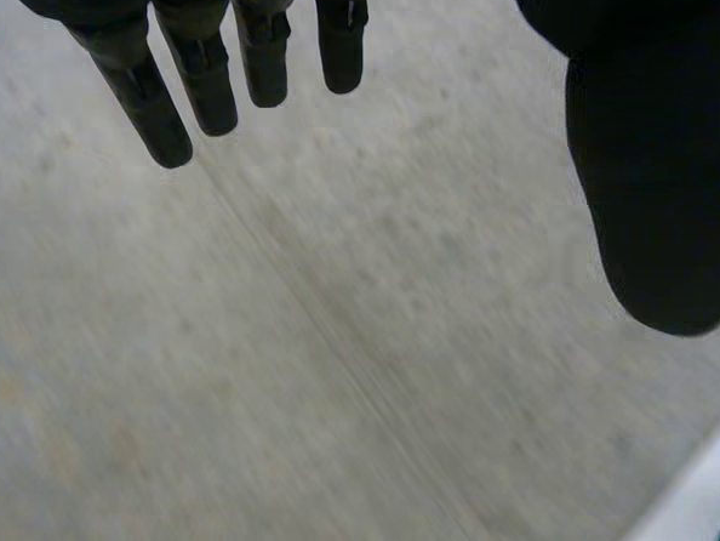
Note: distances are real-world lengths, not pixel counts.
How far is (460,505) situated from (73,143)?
0.648 m

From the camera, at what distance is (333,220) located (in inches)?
24.77

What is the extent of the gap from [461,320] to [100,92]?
57.6 centimetres

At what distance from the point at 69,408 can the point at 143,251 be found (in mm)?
190

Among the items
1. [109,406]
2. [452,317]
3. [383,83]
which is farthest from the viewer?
[383,83]

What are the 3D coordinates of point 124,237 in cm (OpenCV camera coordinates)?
(-28.7, -4.1, 57.4)

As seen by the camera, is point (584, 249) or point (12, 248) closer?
point (12, 248)

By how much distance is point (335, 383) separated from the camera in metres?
0.550

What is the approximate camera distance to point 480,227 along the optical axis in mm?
661

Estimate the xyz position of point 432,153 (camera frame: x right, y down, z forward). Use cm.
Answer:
(10.5, -17.1, 69.6)

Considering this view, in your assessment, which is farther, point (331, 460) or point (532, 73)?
point (532, 73)

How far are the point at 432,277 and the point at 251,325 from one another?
0.775 ft

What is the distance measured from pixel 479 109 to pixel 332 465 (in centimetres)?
55.8

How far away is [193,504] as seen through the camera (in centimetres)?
48.2

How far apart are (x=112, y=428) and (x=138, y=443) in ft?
0.106

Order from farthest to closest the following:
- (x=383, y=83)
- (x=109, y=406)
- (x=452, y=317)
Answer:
(x=383, y=83) → (x=452, y=317) → (x=109, y=406)

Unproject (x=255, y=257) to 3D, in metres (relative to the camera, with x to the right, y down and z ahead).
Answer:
(-0.131, -0.016, 0.592)

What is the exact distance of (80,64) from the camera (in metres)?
0.656

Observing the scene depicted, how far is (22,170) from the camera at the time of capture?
58.5cm

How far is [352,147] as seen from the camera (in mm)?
677

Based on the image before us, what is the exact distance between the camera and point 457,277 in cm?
62.7

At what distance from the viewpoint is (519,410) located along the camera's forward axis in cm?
57.3

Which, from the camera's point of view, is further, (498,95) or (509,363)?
(498,95)
